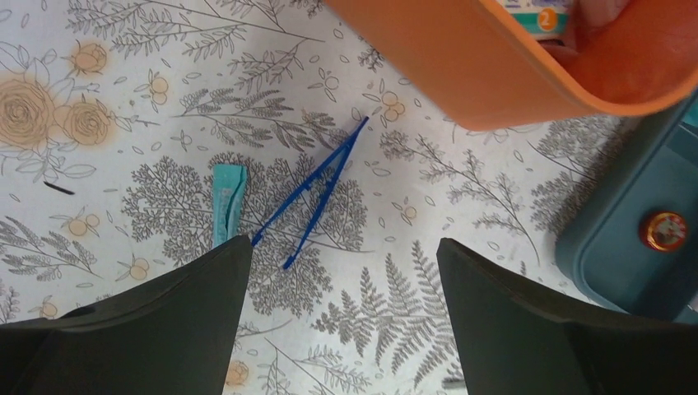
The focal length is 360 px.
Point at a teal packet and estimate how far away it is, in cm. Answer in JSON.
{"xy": [229, 173], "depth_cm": 22.1}
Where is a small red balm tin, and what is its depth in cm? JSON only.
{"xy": [663, 230], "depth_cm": 22.0}
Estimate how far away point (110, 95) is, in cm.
21.7
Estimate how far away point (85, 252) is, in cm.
22.8
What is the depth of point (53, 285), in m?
0.231
